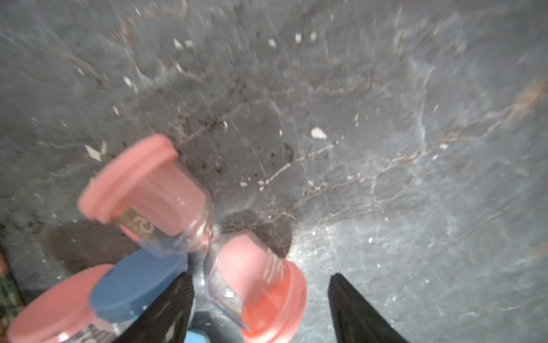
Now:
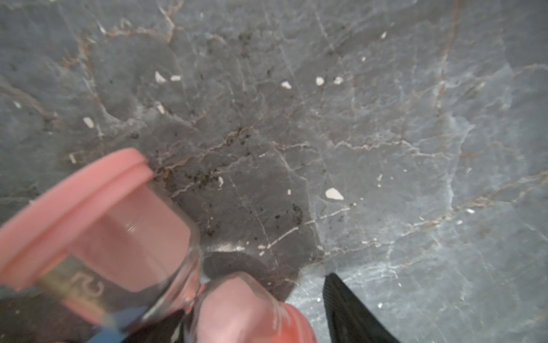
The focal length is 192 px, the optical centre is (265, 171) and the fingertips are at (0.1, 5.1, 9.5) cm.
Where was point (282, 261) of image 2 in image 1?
[279, 195]
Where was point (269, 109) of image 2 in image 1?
[260, 63]
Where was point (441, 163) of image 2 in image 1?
[409, 102]
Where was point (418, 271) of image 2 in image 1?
[402, 205]
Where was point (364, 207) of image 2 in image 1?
[346, 145]
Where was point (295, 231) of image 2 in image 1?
[288, 167]
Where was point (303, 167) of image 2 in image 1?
[290, 110]
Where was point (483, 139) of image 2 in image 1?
[445, 78]
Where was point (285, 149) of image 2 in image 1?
[275, 95]
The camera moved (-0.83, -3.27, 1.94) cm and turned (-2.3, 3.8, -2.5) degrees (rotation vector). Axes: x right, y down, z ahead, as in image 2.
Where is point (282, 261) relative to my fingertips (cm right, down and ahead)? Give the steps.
In image 1: (279, 195)
Lens distortion: small
Corrected for the turn = (279, 195) rotated by (2.3, -3.8, 2.5) degrees = (265, 187)
Shift in y = 187 - 261 = -74 px
Pixels from centre = 187 - 171 = 16 px
Depth = (focal length * move down - pixels from centre * move ahead) / shift = (192 * (-3.27) - 16 * 1.94) / (-74) = (-627.84 - 31.04) / (-74) = -658.88 / (-74) = 8.9 cm
Right of the camera: about 0.8 cm
Down from the camera: about 3.9 cm
Offset = (right, down, depth) - fingertips = (0.8, 3.9, 8.9) - (0.1, 5.1, 9.5) = (0.7, -1.2, -0.6) cm
Between the fingers? maybe
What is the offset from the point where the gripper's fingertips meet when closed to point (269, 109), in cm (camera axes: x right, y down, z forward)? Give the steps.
In image 1: (260, 63)
Lens distortion: small, but non-square pixels can throw off triangulation
Depth by eye: about 7.6 cm
Right of the camera: about 0.2 cm
Down from the camera: about -2.3 cm
Offset = (right, down, depth) - fingertips = (0.2, -2.3, 7.6) - (0.1, 5.1, 9.5) = (0.1, -7.4, -1.9) cm
Between the fingers? no
